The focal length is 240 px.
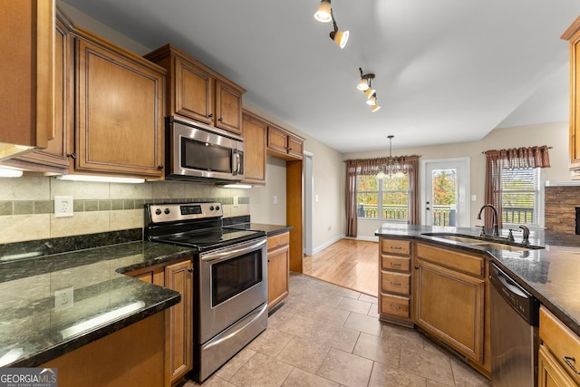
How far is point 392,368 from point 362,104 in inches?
113

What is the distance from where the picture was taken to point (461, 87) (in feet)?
8.90

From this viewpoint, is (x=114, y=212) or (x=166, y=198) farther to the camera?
(x=166, y=198)

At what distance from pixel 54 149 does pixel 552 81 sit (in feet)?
17.5

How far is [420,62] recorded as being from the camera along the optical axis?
219cm

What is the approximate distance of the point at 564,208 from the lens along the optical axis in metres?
4.38

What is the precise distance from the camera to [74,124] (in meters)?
1.30

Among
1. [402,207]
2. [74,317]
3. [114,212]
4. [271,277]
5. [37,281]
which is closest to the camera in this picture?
[74,317]

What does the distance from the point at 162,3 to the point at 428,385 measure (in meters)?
3.00

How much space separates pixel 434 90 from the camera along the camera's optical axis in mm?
2781

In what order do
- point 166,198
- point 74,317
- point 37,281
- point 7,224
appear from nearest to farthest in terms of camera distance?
point 74,317
point 37,281
point 7,224
point 166,198

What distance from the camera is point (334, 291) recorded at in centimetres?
316

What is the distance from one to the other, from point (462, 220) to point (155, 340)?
6.28m

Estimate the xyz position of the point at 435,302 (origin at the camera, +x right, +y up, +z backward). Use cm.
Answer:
(121, -91, -201)

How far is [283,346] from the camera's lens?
2025 millimetres

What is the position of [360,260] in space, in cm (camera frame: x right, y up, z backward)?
(134, -128, -460)

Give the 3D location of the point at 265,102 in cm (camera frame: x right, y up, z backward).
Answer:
(-32, 118, -314)

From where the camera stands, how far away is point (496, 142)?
5.09 m

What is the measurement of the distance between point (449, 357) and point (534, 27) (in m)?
2.53

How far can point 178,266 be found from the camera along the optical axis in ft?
4.91

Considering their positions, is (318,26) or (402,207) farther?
(402,207)

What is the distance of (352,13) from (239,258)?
76.4 inches

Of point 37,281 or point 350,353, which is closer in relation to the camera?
point 37,281
